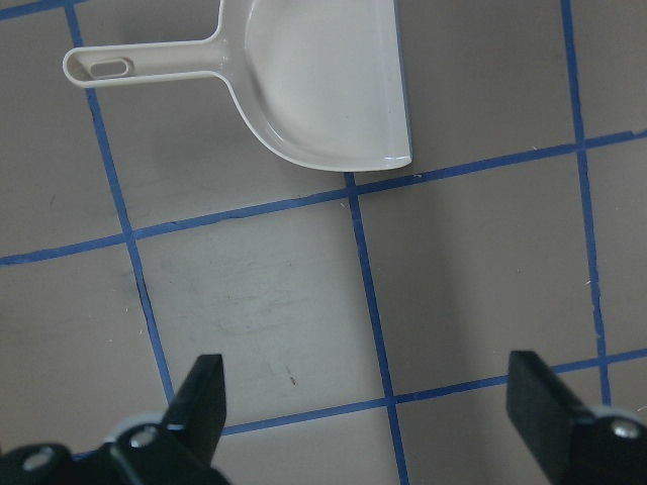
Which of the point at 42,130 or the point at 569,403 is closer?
the point at 569,403

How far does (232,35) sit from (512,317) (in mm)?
401

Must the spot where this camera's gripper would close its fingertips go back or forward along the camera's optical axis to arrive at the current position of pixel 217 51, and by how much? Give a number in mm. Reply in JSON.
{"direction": "forward", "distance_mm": 248}

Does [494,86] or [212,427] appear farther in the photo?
[494,86]

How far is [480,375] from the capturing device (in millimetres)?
516

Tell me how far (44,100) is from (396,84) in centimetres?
35.1

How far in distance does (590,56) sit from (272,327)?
0.42 meters

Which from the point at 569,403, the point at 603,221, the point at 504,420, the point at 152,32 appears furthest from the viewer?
the point at 504,420

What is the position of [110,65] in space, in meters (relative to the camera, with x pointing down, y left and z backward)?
(-0.149, 0.186, -0.398)

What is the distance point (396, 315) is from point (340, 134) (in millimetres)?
199

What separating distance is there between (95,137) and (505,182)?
42.0 cm

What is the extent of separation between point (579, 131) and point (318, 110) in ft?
0.87

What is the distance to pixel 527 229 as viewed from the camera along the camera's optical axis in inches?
19.38

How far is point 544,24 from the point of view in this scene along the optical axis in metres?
0.46

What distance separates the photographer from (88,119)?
18.68 inches

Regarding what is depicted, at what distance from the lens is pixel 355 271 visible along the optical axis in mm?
499

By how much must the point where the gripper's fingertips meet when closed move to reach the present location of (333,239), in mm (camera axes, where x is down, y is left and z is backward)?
(-40, 10, -334)

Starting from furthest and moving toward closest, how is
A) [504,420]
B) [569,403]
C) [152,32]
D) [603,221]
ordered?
[504,420] > [603,221] > [152,32] > [569,403]

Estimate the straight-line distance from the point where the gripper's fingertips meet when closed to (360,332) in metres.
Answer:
0.35

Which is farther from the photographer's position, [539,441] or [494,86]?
[494,86]

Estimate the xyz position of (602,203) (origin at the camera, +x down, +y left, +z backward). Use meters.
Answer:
(-0.039, -0.280, -0.489)

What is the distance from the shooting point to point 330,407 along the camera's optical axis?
0.52 meters

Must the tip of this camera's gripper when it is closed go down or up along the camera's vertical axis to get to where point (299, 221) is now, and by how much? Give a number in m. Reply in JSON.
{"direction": "up", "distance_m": 0.059}

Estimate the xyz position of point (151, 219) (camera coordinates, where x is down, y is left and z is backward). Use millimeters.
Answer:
(-22, 187, -490)

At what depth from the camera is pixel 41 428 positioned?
0.53m

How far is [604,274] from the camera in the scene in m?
0.50

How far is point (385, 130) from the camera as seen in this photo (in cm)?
47.1
